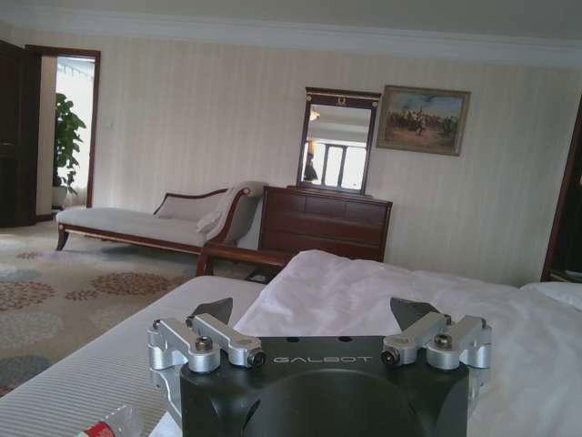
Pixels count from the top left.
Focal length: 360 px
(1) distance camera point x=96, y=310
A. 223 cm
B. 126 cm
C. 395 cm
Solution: A.
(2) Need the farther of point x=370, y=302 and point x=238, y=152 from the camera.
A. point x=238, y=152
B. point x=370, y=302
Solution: A.
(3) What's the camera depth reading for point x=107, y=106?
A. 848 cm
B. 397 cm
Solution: B.
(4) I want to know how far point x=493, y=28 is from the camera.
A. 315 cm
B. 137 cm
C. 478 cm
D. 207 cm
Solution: A.
